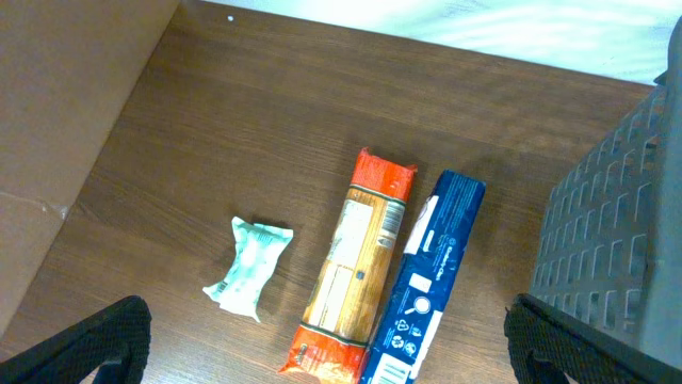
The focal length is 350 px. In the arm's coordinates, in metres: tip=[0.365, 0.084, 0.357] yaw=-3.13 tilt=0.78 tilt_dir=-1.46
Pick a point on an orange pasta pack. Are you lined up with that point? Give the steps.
Orange pasta pack: pixel (335, 329)
Spot straight below the gripper: (368, 307)
Gap right in the image: about -0.039 m
Gap up in the image: about -0.025 m
Image right, in the arm's axes = (cos(yaw), sin(yaw)) = (cos(-3.13), sin(-3.13)) = (-1.000, -0.012)
Image up, in the arm's axes = (-sin(yaw), cos(yaw)) = (0.012, -1.000)
Move = gap right * image right + gap up * image up = -0.039 * (-1.000, -0.012) + (-0.025) * (0.012, -1.000) = (0.039, 0.025) m
Target = tip + move = (0.365, 0.084) + (0.039, 0.025) = (0.404, 0.109) m
Distance to move = sqrt(0.039^2 + 0.025^2) = 0.046 m
Lined up (within 0.02 m)? 0.046 >= 0.02, so no
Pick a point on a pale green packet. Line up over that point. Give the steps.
Pale green packet: pixel (261, 240)
Spot straight below the gripper: (368, 307)
Gap right in the image: about -0.137 m
Gap up in the image: about 0.082 m
Image right, in the arm's axes = (cos(yaw), sin(yaw)) = (cos(-3.13), sin(-3.13)) = (-1.000, -0.012)
Image up, in the arm's axes = (-sin(yaw), cos(yaw)) = (0.012, -1.000)
Move = gap right * image right + gap up * image up = -0.137 * (-1.000, -0.012) + 0.082 * (0.012, -1.000) = (0.138, -0.080) m
Target = tip + move = (0.365, 0.084) + (0.138, -0.080) = (0.503, 0.004) m
Distance to move = sqrt(0.138^2 + (-0.080)^2) = 0.160 m
Lined up to begin with (within 0.02 m)? 0.160 >= 0.02, so no
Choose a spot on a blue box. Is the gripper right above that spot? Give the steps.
Blue box: pixel (439, 236)
Spot straight below the gripper: (368, 307)
Gap right in the image: about 0.082 m
Gap up in the image: about 0.077 m
Image right, in the arm's axes = (cos(yaw), sin(yaw)) = (cos(-3.13), sin(-3.13)) = (-1.000, -0.012)
Image up, in the arm's axes = (-sin(yaw), cos(yaw)) = (0.012, -1.000)
Move = gap right * image right + gap up * image up = 0.082 * (-1.000, -0.012) + 0.077 * (0.012, -1.000) = (-0.081, -0.078) m
Target = tip + move = (0.365, 0.084) + (-0.081, -0.078) = (0.284, 0.006) m
Distance to move = sqrt((-0.081)^2 + (-0.078)^2) = 0.112 m
Lined up (within 0.02 m)? 0.112 >= 0.02, so no
